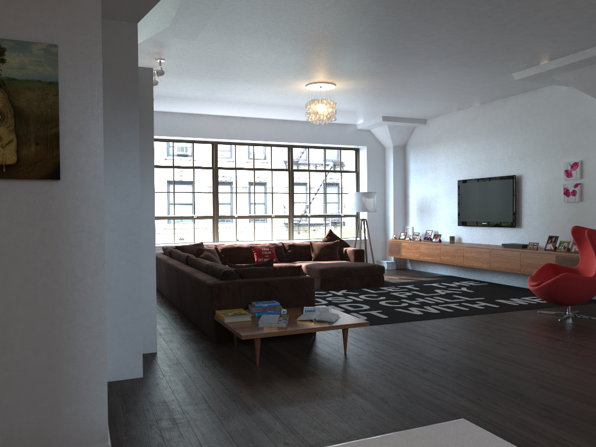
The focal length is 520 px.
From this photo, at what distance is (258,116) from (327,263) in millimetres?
3214

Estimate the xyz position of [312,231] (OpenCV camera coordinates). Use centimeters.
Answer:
(31, 18, 1072)

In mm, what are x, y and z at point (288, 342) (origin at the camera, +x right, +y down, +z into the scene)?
(-82, 1084, 4700)

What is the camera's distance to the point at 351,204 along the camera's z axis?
400 inches

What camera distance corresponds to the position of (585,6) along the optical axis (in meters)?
4.58

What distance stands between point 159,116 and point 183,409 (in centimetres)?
693

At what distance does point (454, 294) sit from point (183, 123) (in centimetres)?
548

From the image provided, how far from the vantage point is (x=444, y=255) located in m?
8.98

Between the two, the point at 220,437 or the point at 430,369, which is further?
the point at 430,369

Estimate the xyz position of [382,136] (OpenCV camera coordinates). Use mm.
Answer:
(1734, -1794, 10641)

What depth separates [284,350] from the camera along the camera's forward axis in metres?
4.44

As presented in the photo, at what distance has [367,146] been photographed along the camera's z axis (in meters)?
10.8

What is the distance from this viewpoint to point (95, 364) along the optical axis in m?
2.41

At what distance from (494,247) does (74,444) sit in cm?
686

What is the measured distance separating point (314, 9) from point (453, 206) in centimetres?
576

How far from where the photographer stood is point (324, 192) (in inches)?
424

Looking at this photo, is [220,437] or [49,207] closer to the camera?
[49,207]

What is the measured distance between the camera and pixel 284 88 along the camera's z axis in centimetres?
752

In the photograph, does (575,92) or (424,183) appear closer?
(575,92)

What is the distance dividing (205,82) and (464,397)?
5449mm

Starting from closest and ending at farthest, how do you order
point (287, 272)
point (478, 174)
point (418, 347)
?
point (418, 347), point (287, 272), point (478, 174)

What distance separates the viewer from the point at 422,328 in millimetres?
5220

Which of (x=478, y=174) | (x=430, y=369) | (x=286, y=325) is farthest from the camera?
(x=478, y=174)
